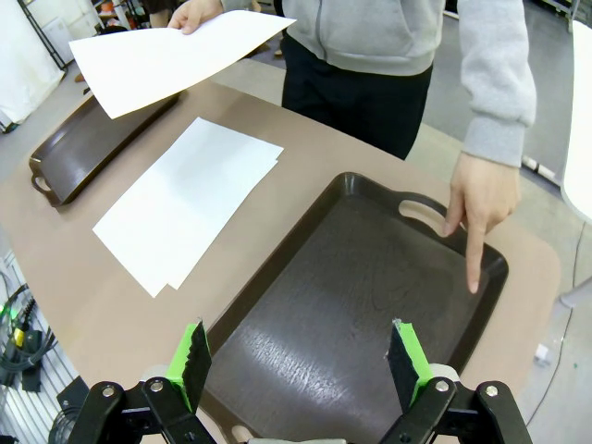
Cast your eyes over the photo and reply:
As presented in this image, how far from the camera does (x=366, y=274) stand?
0.44 metres

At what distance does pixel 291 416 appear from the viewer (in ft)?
1.18

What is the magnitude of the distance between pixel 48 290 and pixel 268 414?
45.6 cm

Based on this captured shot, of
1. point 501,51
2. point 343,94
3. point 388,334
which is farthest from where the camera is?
point 343,94

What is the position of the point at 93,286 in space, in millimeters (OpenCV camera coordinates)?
(-343, 93, 480)

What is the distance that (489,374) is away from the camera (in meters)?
0.36

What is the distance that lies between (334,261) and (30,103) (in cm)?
385.2

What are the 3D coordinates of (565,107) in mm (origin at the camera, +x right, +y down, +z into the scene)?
(1981, -913, 1784)

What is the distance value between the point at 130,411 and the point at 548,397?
153.5 cm

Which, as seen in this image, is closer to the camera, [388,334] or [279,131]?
[388,334]

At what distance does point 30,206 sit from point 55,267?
227 mm

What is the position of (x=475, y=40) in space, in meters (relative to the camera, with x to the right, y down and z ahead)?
(0.201, -0.217, 0.299)

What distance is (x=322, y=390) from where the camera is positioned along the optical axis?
0.37 m

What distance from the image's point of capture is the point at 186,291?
45.9 centimetres

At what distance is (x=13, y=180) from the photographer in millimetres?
657

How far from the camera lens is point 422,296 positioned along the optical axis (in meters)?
0.41

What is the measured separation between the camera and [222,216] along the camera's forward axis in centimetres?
51.4

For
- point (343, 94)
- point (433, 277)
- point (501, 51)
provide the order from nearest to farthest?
point (501, 51)
point (433, 277)
point (343, 94)

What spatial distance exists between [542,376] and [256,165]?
1.37m

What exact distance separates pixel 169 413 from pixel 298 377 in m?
0.33

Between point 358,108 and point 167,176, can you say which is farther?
point 358,108

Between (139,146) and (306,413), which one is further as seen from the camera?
(139,146)

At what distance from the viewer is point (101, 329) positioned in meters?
0.44
